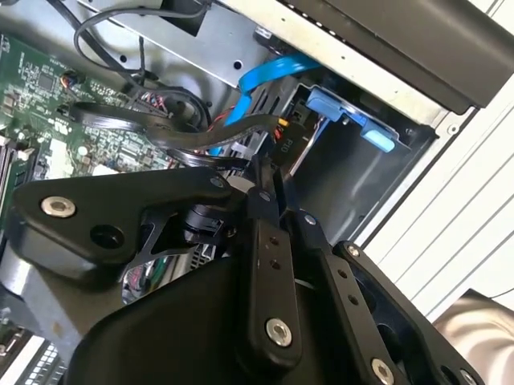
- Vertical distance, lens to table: 30.2 cm.
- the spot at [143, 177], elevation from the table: 21.4 cm.
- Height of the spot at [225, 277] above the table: 23.7 cm.
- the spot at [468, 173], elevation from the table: 0.0 cm.
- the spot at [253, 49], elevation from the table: 9.3 cm.
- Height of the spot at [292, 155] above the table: 14.9 cm.
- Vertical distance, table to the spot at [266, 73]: 15.4 cm.
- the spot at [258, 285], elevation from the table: 24.5 cm.
